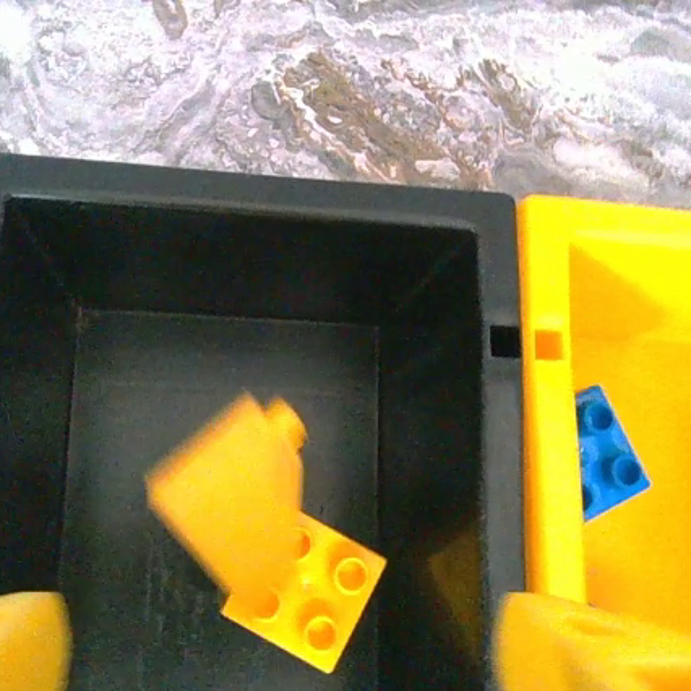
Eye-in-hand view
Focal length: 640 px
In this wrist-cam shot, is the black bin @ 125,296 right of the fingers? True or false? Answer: false
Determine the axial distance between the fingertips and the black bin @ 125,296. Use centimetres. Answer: About 11.3 centimetres.
